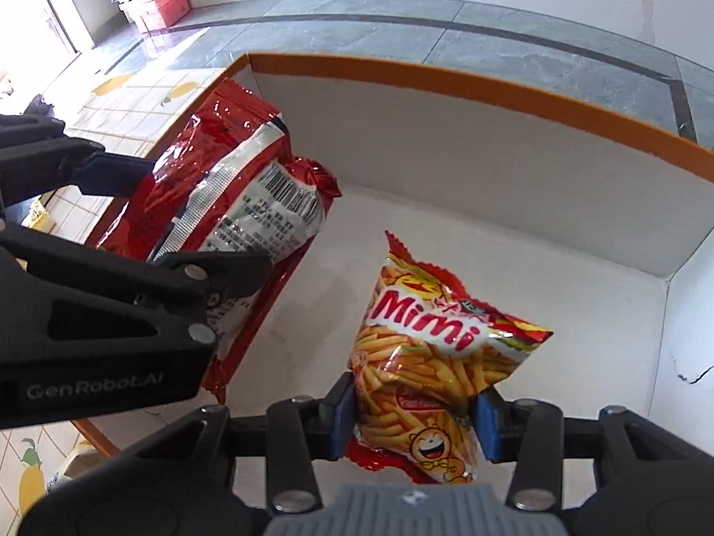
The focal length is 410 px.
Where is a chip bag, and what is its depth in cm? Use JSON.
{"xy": [429, 345], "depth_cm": 11.9}
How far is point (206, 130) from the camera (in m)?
0.141
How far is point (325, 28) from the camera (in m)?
1.165
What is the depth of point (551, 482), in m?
0.061
